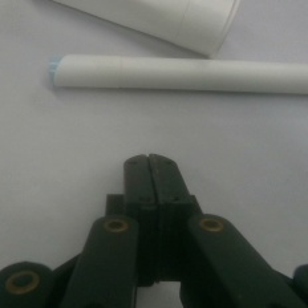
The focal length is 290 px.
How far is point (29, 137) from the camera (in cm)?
11.6
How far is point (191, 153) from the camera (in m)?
0.121
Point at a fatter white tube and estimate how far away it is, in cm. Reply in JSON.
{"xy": [159, 16], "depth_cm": 12.2}
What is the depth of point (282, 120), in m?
0.129
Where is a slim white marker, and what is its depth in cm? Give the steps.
Pixel: (217, 73)
Endpoints: (218, 91), (219, 60)
Size in pixels = √((219 − 218)² + (91 − 60)²) = 31 px
Actual size ≈ 1.3 cm
Depth = focal length × actual size / size in pixels = 290 × 1.3 / 31 = 12.2 cm
